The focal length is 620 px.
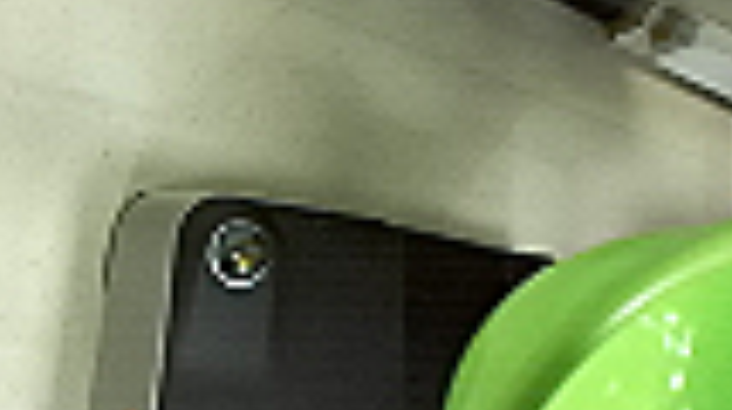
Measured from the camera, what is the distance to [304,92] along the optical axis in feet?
2.971

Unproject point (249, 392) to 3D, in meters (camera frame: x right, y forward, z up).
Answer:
(-0.092, 0.479, -0.149)

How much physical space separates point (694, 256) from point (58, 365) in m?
0.711

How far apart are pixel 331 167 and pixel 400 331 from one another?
0.390 metres

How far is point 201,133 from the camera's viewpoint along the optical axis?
2.668 ft

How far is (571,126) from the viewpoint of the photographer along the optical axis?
1.210m

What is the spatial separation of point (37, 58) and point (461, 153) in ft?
2.119

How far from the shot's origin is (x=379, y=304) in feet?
1.855

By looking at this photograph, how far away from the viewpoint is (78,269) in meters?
0.706

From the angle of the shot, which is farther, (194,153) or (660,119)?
(660,119)

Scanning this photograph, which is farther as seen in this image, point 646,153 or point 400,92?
point 646,153

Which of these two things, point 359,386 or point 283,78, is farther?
point 283,78

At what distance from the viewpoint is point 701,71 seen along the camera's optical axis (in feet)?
4.451

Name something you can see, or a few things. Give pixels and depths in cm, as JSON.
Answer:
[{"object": "green bowl", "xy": [708, 372], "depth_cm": 15.1}]

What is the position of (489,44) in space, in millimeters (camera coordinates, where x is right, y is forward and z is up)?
(214, 1126, 282)

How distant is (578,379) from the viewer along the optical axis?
14.3 cm

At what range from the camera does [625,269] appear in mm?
130

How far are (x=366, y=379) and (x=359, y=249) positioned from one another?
0.382 ft
